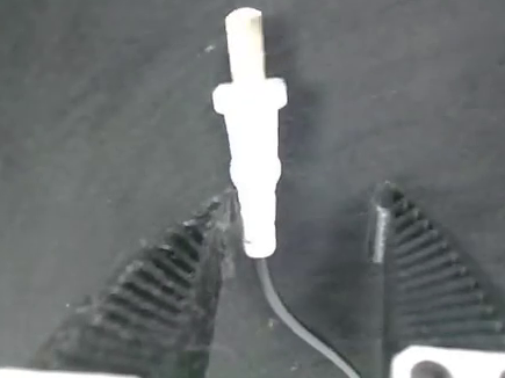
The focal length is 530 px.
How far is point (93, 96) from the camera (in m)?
0.124
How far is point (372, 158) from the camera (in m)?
0.135
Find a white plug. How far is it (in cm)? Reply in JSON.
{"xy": [249, 129], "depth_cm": 12.0}
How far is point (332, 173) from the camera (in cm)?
13.6
